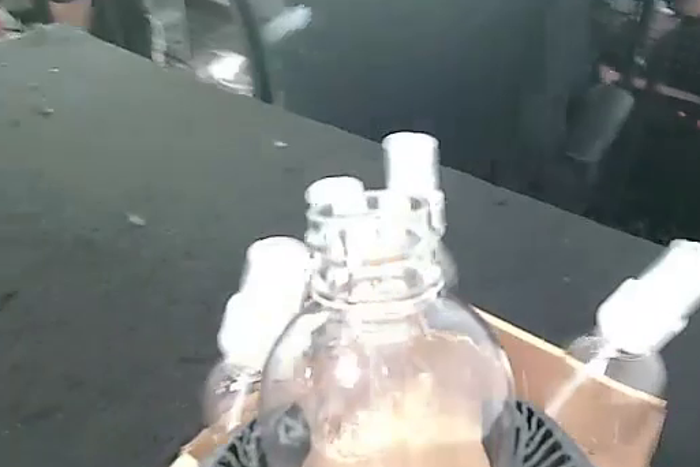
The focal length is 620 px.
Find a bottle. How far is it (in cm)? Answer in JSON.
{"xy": [388, 374], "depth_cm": 10.4}
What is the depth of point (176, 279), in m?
0.363
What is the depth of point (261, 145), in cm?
46.5
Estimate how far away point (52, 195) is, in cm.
40.4
